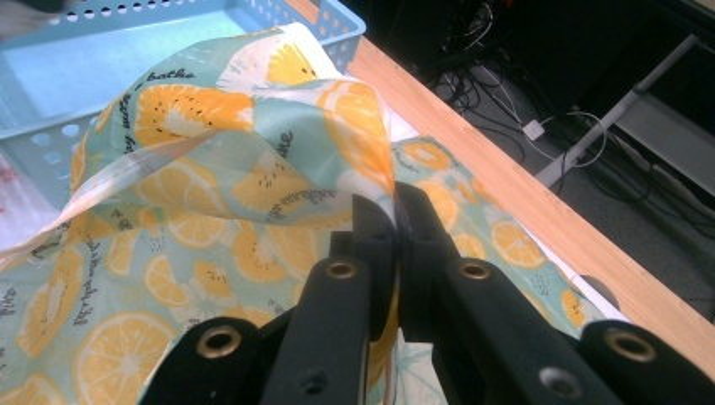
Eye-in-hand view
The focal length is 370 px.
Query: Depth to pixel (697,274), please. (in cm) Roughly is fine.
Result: ~135 centimetres.
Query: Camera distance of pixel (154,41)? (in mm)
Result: ~380 millimetres.
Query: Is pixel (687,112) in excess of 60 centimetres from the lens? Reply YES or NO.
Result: YES.
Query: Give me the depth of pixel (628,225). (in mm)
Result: ~1424 millimetres.
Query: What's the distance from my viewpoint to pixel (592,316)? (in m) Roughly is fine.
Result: ~0.28 metres.
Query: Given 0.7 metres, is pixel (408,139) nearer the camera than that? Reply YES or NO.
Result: YES.
